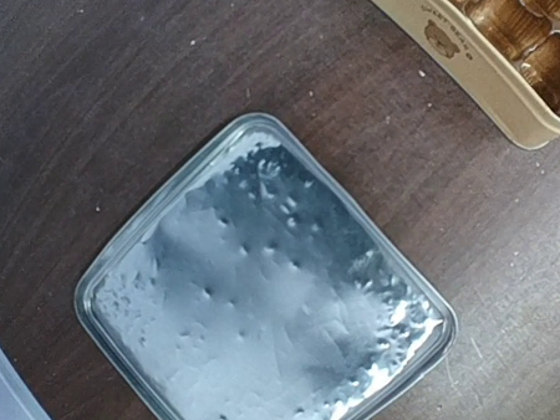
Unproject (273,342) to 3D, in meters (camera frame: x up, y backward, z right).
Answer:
(-0.080, -0.244, -0.004)

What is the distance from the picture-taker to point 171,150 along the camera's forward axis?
0.27m

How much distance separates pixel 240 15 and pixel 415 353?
0.25 metres

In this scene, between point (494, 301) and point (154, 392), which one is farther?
point (154, 392)

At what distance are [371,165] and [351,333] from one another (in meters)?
0.10

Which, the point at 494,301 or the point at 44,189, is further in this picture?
the point at 44,189

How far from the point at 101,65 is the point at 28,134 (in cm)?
8.0

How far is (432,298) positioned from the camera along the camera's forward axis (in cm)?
23.1

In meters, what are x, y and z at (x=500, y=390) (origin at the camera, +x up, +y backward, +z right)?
(-0.113, -0.223, 0.140)

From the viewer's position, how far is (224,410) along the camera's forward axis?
24.6cm

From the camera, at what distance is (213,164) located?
0.840 ft

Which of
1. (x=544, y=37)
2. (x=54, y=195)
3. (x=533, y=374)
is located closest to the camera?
(x=544, y=37)

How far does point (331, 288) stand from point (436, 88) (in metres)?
0.14

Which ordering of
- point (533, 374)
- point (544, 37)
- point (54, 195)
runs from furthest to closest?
point (54, 195)
point (533, 374)
point (544, 37)

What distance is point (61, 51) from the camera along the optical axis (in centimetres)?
28.6

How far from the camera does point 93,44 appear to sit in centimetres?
28.2

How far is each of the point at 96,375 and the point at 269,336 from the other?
0.434 ft

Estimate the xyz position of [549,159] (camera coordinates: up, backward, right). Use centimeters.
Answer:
(3.5, -23.0, 17.2)

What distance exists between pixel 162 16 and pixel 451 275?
0.860 feet

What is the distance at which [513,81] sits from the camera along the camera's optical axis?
18.6 centimetres

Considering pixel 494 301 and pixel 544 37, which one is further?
pixel 494 301

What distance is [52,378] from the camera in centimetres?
26.8

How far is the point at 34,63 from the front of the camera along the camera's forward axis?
29.0cm
